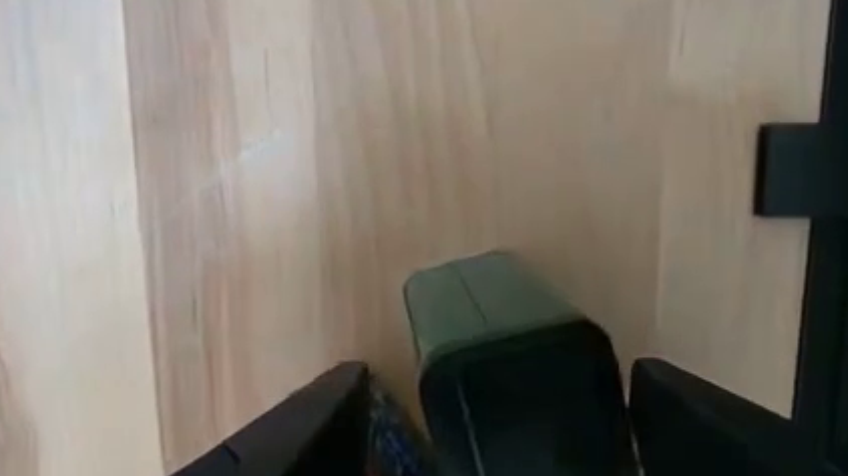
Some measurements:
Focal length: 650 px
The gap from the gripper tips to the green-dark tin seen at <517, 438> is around 0.5 inches.
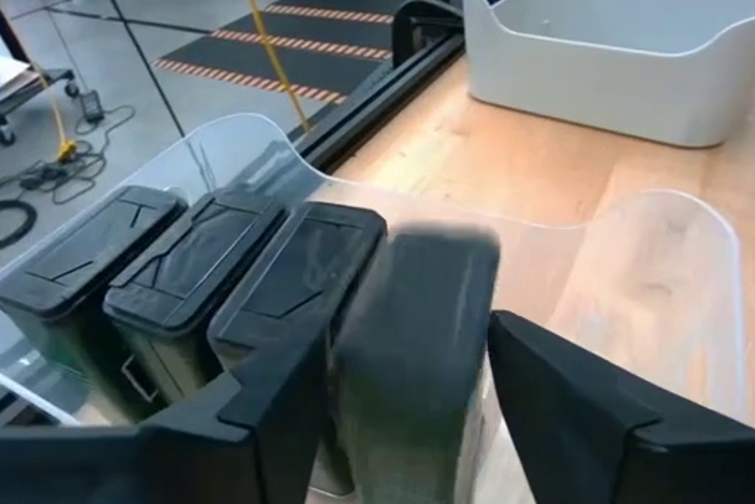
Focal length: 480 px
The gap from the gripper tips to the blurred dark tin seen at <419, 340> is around 0.4 inches.
